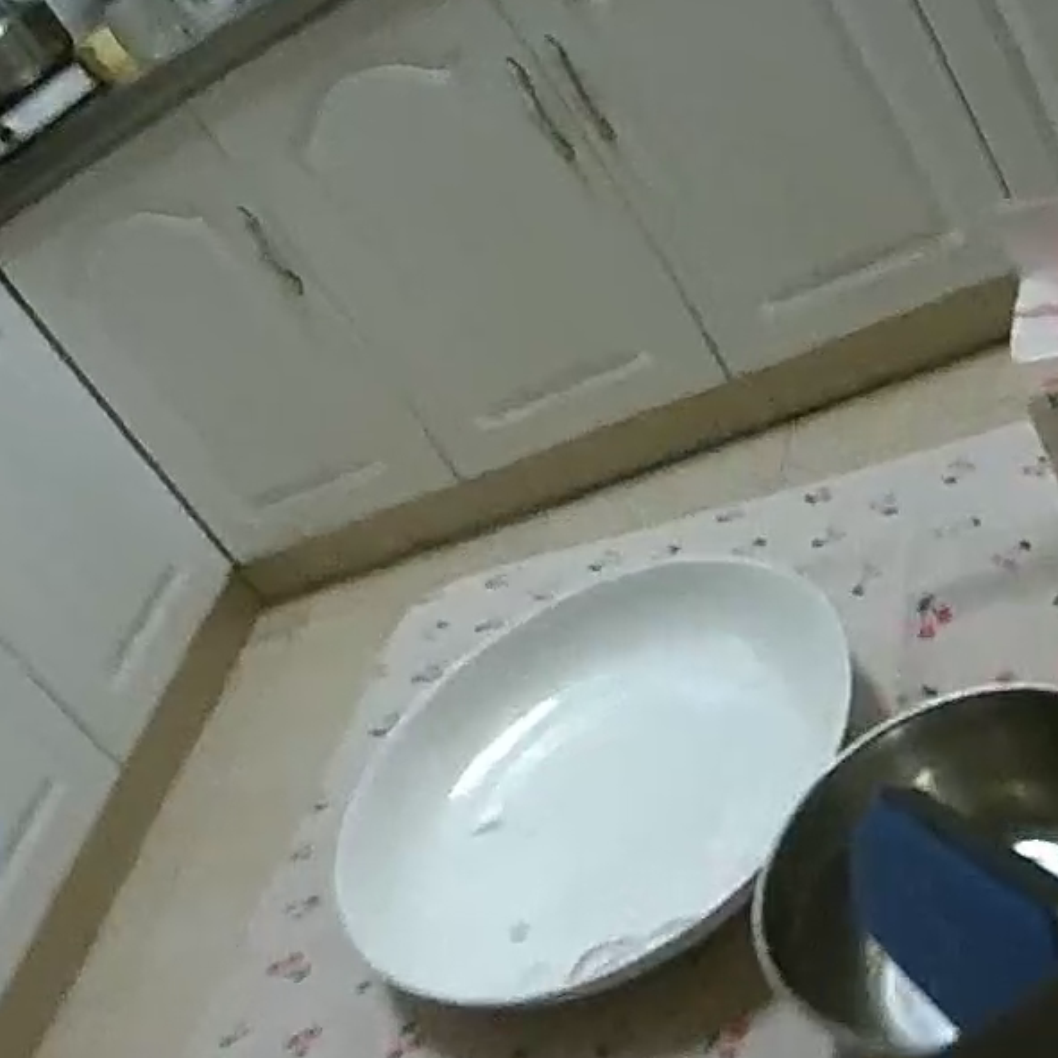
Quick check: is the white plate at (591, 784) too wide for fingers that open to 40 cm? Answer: No.
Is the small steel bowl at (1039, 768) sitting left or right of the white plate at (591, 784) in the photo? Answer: Right.
